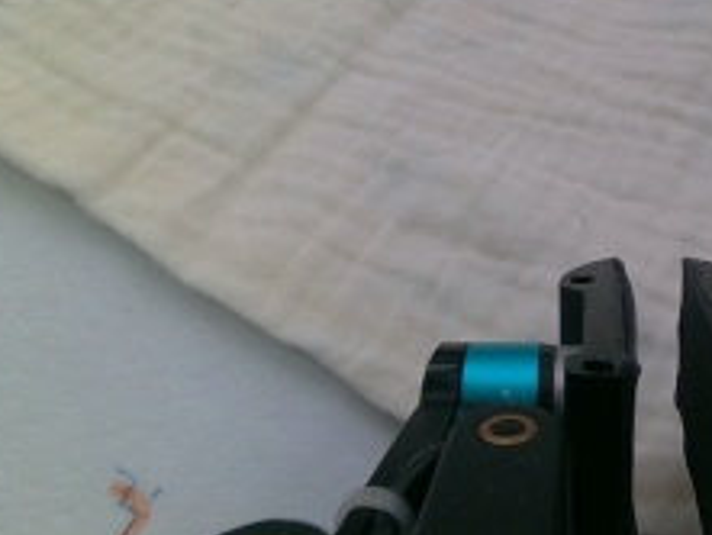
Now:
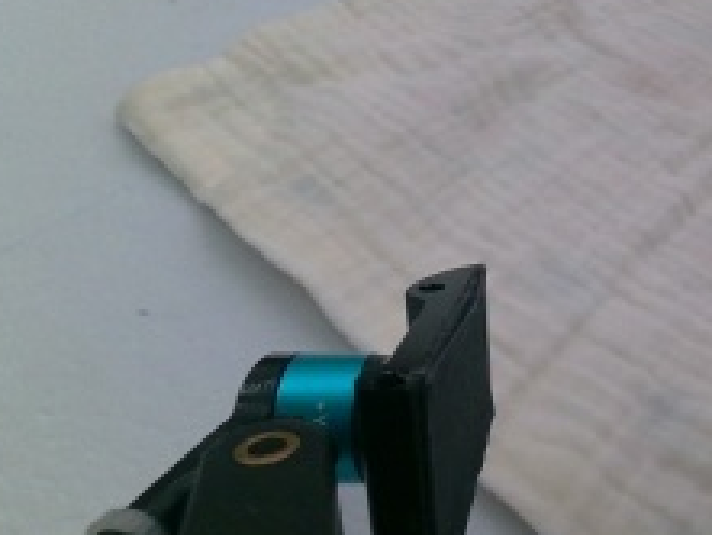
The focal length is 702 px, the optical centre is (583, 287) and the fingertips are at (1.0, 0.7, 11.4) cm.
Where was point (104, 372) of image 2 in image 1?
out of view
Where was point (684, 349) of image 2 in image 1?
[432, 109]
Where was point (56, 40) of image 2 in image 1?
out of view
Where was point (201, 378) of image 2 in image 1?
out of view
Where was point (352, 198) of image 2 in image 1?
[17, 15]
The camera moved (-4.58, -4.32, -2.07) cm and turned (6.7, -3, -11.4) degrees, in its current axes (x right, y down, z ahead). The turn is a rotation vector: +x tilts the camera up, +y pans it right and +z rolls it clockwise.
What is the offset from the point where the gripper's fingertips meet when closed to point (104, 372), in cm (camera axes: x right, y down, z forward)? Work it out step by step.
Match in image 1: out of view, so can't triangulate
Depth by eye ≈ 16.1 cm
Right of the camera = (x - centre x) × depth / focal length = (104 - 583) × 16.1 / 702 = -11.0 cm
Down from the camera = (y - centre y) × depth / focal length = (372 - 287) × 16.1 / 702 = 1.9 cm
From the fingertips = (right, down, depth) - fingertips = (-11.0, 1.9, 16.1) - (1.0, 0.7, 11.4) = (-12.0, 1.2, 4.7) cm
Between the fingers? no
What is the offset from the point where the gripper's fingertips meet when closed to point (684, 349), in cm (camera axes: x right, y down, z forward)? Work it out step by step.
Match in image 1: (432, 109)
Lens distortion: small
With the camera's turn undone = (432, 109) rotated by (-6.7, 3, 11.4) degrees = (502, 173)
Shift in x = 502 - 684 = -182 px
Pixels from centre = 502 - 583 = -81 px
Depth = (focal length × move right - pixels from centre × move ahead) / shift = (702 × (-4.58) - (-81) × (-2.07)) / (-182) = (-3215.16 - 167.67) / (-182) = -3382.83 / (-182) = 18.6 cm
Right of the camera = (x - centre x) × depth / focal length = (684 - 583) × 18.6 / 702 = 2.7 cm
Down from the camera = (y - centre y) × depth / focal length = (349 - 287) × 18.6 / 702 = 1.6 cm
From the fingertips = (right, down, depth) - fingertips = (2.7, 1.6, 18.6) - (1.0, 0.7, 11.4) = (1.7, 0.9, 7.2) cm
Between the fingers? no
